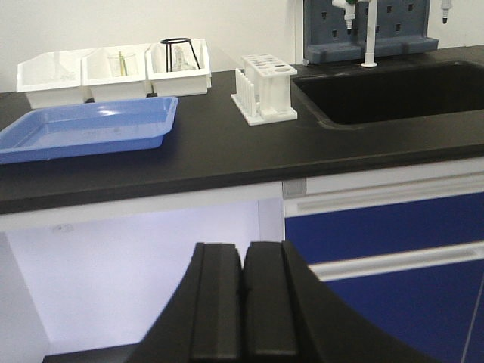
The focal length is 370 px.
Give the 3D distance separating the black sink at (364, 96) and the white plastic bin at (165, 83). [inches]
About 22.3 inches.
